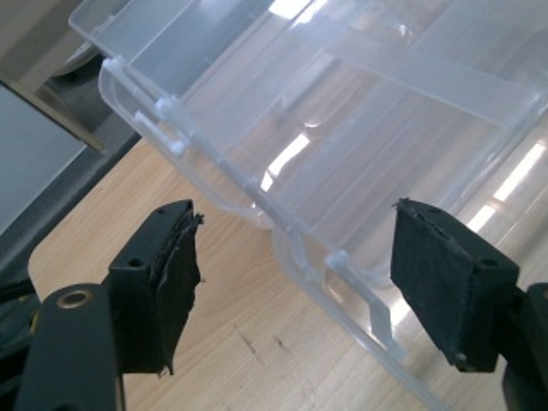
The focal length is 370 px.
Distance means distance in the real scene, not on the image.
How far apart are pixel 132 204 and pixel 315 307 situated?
0.238 metres

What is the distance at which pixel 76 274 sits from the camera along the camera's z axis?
0.392 m

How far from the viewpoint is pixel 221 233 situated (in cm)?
35.2

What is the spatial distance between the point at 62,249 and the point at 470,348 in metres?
0.444

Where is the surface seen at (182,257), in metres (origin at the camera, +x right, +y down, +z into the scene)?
(-0.022, 0.012, 0.088)

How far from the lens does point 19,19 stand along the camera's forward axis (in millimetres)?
1032

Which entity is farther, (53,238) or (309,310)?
(53,238)

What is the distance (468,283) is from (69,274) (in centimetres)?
42.1

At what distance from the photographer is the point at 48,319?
0.199ft

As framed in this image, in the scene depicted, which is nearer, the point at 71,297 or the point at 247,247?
the point at 71,297

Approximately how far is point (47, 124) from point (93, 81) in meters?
0.512

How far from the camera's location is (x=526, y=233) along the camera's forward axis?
264 mm

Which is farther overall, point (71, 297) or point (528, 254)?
point (528, 254)

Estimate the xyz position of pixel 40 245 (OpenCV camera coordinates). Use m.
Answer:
(-0.281, 0.048, 0.429)

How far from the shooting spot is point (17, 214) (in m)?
1.292

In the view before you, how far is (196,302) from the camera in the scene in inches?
13.00

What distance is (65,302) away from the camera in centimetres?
6.5
